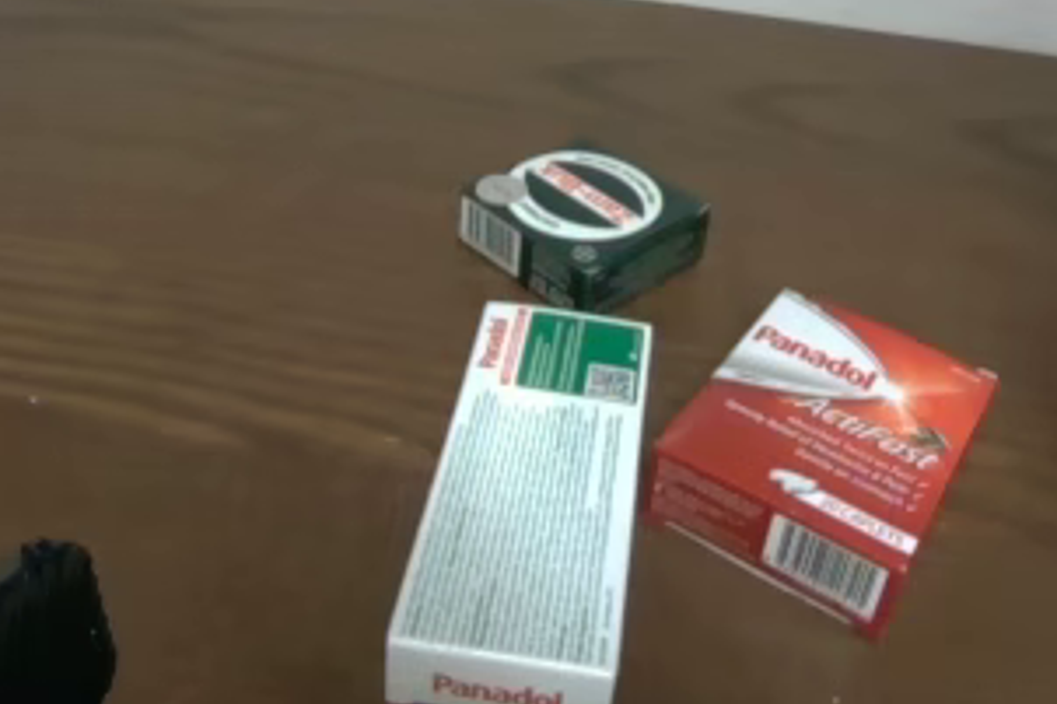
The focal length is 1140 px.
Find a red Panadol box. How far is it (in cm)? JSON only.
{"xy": [813, 446], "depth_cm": 30.1}
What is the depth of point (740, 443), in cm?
30.0
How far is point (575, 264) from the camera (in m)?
0.369
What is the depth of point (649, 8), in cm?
59.9
